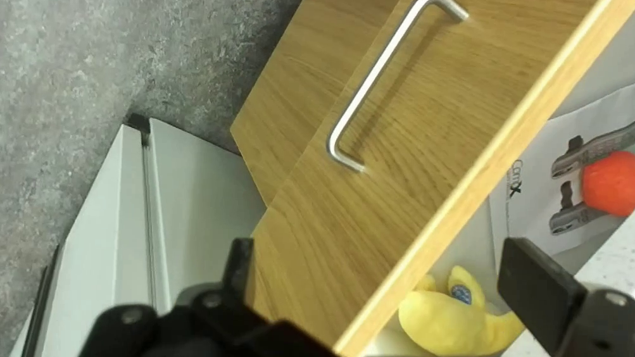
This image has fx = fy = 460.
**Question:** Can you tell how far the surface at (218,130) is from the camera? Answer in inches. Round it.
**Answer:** roughly 43 in

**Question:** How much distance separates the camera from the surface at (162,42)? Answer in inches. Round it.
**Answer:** roughly 38 in

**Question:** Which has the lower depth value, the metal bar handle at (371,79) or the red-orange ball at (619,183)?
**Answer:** the metal bar handle

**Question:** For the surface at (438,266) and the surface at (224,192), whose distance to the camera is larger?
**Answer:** the surface at (224,192)

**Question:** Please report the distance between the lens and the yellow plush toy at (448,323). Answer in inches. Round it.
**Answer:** roughly 15 in

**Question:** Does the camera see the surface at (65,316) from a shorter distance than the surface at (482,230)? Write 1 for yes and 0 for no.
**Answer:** 0

